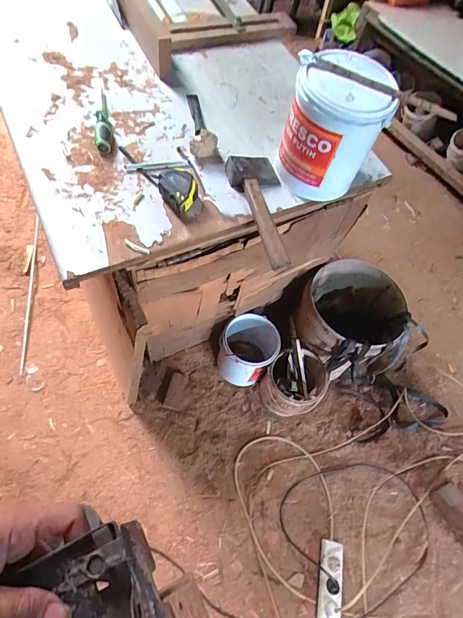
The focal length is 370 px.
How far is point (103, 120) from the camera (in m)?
0.76
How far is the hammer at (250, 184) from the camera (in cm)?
70.9
